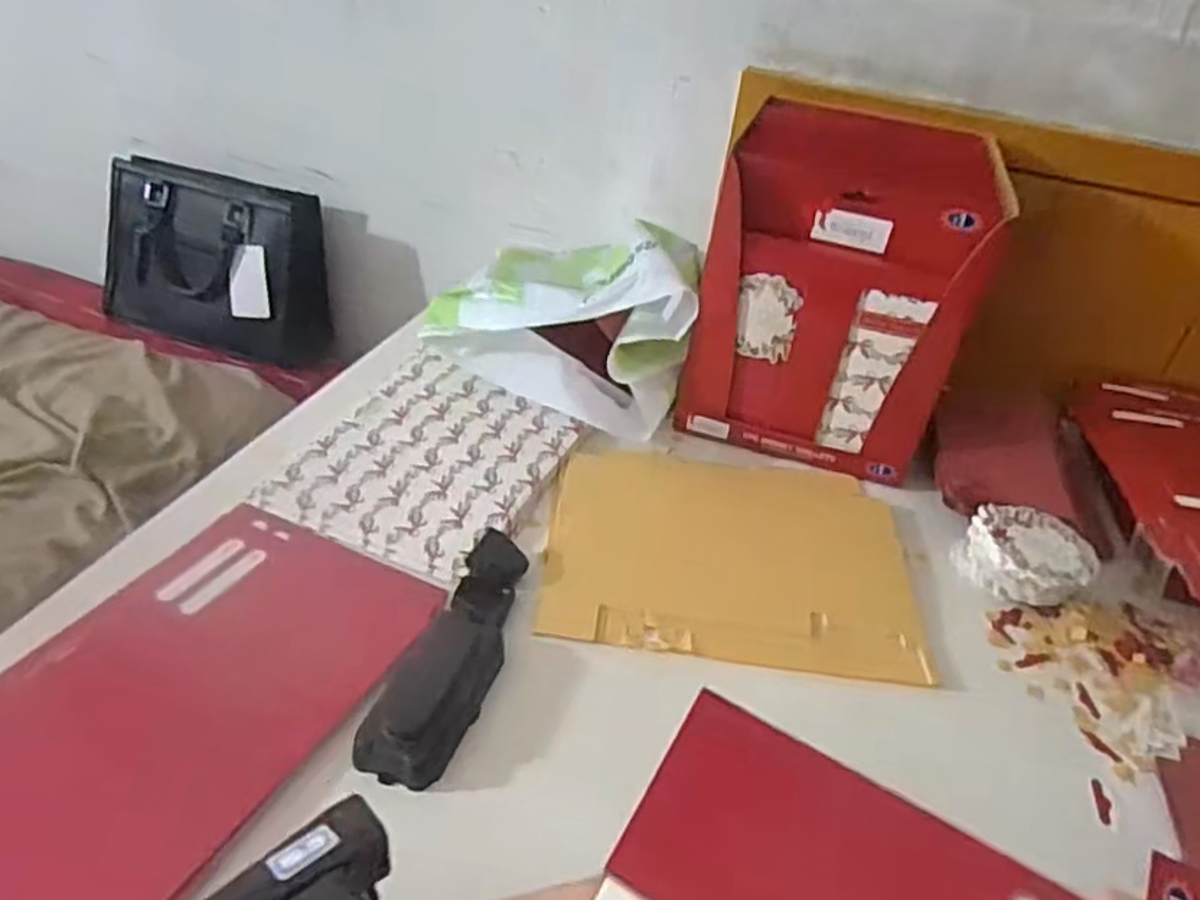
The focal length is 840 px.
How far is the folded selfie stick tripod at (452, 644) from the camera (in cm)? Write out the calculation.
Edges: (520, 549), (378, 781)
Physical size ≈ 16.5 cm
Size in the image = √((520 - 378)² + (781 - 549)²) = 272 px
Depth = focal length × physical size / size in the image = 840 × 16.5 / 272 = 51.0 cm
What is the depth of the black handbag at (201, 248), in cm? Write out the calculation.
Edges: (106, 265), (327, 265)
Physical size ≈ 26.9 cm
Size in the image = 327 - 106 = 221 px
Depth = focal length × physical size / size in the image = 840 × 26.9 / 221 = 102.2 cm
